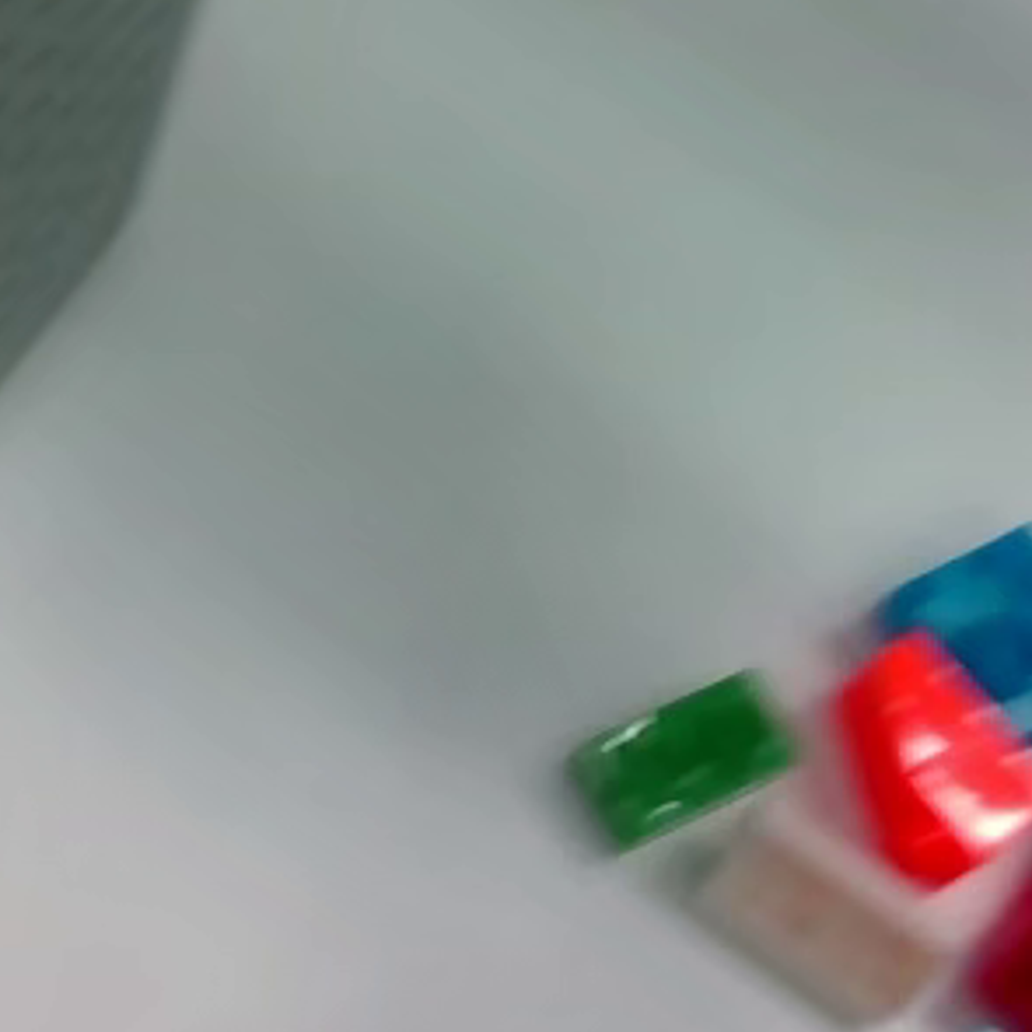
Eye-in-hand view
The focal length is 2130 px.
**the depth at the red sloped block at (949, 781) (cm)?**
It's 32 centimeters away.

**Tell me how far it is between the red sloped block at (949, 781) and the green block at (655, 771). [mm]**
My estimate is 45 millimeters.

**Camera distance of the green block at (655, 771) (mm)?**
309 millimeters.

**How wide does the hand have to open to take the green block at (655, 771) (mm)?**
15 millimeters, roughly.

